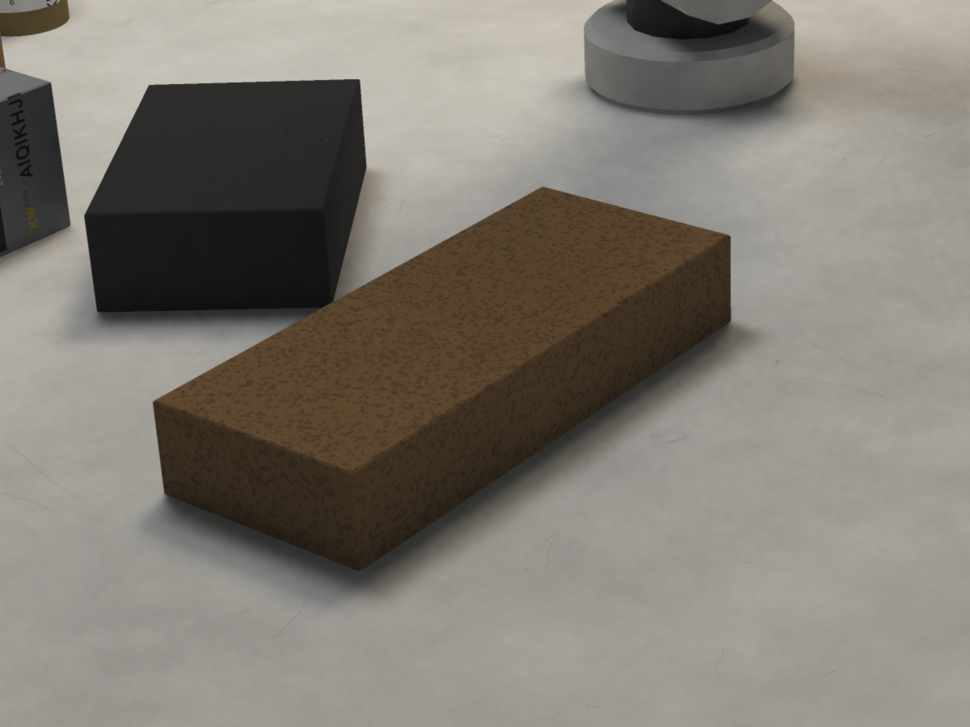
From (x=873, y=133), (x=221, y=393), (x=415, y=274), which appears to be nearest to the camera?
(x=221, y=393)

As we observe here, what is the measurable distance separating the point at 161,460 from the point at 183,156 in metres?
0.237

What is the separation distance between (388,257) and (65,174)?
0.695 feet

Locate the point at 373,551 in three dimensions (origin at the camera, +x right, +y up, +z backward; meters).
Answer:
(-0.042, -0.070, -0.900)

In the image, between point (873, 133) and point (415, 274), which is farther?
point (873, 133)

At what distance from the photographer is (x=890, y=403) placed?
0.994 m

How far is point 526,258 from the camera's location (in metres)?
1.035

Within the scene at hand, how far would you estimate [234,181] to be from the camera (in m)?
1.111

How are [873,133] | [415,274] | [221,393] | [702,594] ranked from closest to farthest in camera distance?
[702,594], [221,393], [415,274], [873,133]

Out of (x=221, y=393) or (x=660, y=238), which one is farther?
(x=660, y=238)

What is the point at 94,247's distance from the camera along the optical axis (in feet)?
3.584

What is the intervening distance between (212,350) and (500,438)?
6.98 inches

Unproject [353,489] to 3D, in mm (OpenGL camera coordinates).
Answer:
(-48, -46, -881)

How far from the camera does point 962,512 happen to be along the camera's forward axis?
2.999 ft

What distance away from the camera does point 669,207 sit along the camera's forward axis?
1.183 meters

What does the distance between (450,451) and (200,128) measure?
0.315 m

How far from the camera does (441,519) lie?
92.8 cm

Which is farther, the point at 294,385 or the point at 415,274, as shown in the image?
the point at 415,274

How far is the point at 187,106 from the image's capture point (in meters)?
1.200

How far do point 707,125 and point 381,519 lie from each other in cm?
44.7

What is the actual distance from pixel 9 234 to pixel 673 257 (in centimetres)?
34.0

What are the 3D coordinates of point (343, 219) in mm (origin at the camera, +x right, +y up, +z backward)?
(-67, 68, -1149)

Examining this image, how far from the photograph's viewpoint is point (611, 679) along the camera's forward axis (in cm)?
82.8
